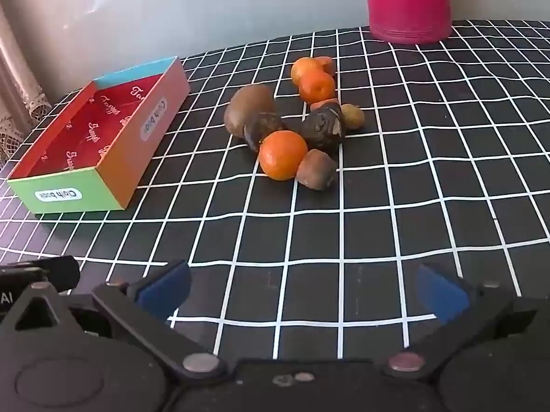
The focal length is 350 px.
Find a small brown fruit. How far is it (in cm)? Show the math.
Pixel: (316, 172)
Endpoints: (307, 187), (327, 154)
Apparent span = sqrt((327 - 307)^2 + (187 - 154)^2) = 39 px
Physical span: about 3.0 cm
Distance from the camera = focal length * physical span / apparent span = 350 * 3.0 / 39 = 26.9 cm
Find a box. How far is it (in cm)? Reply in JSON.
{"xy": [91, 126], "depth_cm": 45.7}
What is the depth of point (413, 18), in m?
0.440
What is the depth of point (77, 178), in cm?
27.9
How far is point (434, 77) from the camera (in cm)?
38.5
